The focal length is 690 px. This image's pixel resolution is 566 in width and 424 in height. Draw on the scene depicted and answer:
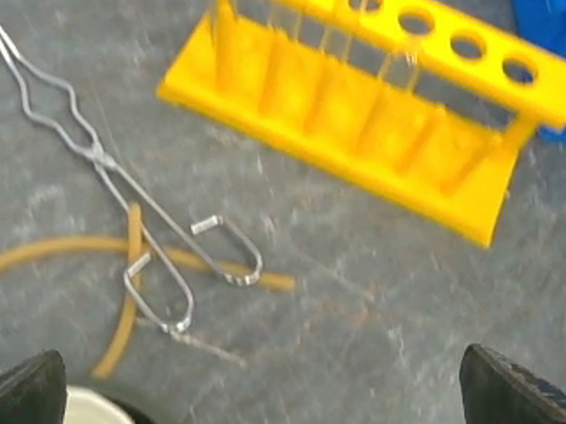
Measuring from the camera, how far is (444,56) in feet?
1.274

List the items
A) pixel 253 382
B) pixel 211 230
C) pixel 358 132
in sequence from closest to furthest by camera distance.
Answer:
pixel 253 382, pixel 211 230, pixel 358 132

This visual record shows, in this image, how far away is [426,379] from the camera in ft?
1.305

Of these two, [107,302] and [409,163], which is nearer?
[107,302]

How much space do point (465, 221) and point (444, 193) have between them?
22 millimetres

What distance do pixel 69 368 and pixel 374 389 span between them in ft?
0.565

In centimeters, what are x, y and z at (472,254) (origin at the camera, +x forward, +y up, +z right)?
(44.0, -2.8, 12.1)

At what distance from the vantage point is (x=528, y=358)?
0.414m

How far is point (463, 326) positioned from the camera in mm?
416

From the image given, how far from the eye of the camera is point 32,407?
12.4 cm

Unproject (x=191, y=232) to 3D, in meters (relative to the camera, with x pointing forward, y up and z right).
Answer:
(0.416, -0.013, -0.055)

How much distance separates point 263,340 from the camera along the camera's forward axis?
393 mm

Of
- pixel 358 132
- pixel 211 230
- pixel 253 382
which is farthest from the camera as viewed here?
pixel 358 132

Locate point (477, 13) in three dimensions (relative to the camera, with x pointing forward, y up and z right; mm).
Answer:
(535, 148, 146)

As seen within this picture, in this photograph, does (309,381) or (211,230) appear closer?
(309,381)

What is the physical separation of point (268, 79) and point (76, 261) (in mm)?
158

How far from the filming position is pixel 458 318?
419mm

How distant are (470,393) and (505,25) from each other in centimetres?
45.0

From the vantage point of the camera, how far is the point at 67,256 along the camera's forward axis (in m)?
0.398

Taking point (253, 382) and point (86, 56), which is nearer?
point (253, 382)

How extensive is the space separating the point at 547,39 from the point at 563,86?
104 millimetres

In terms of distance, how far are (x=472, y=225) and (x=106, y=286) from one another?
22.8 cm

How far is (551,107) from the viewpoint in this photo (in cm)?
38.3
